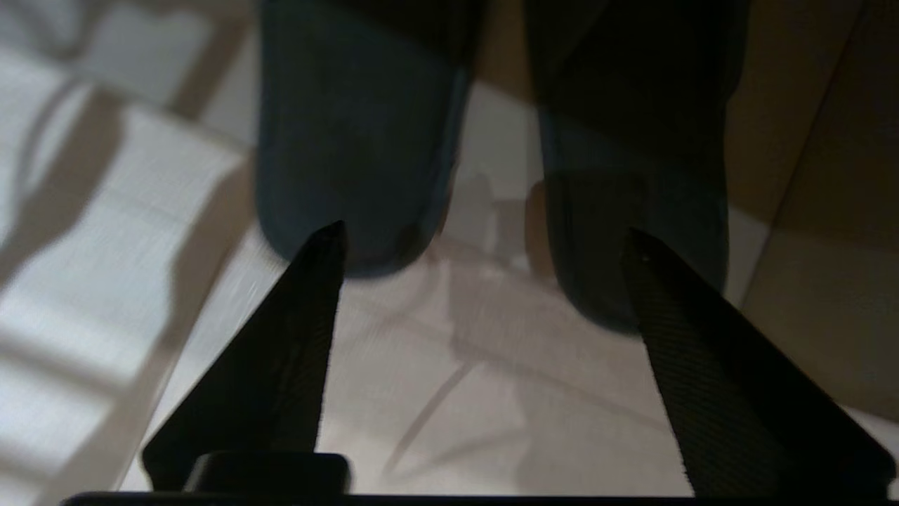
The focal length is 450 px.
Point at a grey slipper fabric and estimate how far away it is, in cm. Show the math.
Position in the image: (366, 76)
Endpoints: (260, 135), (456, 139)
Size in pixels = √((456 − 260)² + (139 − 135)²) = 196 px
Real size ≈ 8.0 cm
Distance = focal length × real size / size in pixels = 450 × 8.0 / 196 = 18.4 cm
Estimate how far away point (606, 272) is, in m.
0.199
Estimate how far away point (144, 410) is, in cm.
25.8
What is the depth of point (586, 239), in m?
0.198
